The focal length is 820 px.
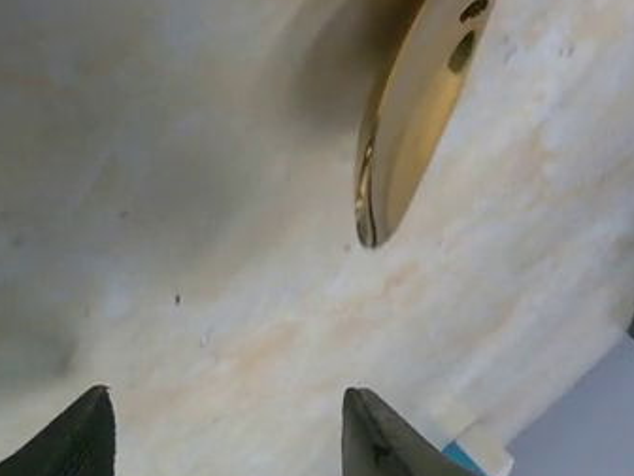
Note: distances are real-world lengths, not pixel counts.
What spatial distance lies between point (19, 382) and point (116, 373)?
2.5cm

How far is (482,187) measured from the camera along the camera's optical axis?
0.226 m

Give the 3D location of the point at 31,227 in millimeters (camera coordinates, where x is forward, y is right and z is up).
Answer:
(113, -41, 1)

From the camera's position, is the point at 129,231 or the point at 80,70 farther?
the point at 129,231

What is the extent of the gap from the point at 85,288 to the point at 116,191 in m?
0.021

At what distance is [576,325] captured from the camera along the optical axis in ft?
1.616

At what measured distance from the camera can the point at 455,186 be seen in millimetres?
212

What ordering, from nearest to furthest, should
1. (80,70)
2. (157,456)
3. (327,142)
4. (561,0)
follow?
(80,70)
(327,142)
(561,0)
(157,456)

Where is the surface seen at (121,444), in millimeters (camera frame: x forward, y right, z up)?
(186, -46, -49)

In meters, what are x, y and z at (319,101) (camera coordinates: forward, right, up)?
(0.142, 0.000, 0.023)

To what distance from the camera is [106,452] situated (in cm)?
11.9

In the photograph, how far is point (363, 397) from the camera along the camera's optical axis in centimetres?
13.7

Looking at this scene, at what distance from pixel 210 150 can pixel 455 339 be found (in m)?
0.214

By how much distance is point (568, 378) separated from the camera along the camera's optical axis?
657 millimetres

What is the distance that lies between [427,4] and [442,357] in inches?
8.57

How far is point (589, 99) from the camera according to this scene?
0.232 m

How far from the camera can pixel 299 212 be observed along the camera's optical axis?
0.165 metres

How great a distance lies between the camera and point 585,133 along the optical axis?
0.251 meters

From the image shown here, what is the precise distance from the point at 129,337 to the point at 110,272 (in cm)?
2.3

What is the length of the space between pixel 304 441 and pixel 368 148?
0.172 metres

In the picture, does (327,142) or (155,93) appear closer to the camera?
(155,93)

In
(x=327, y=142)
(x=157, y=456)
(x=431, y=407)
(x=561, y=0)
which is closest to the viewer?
(x=327, y=142)

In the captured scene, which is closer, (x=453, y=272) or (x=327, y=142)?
(x=327, y=142)
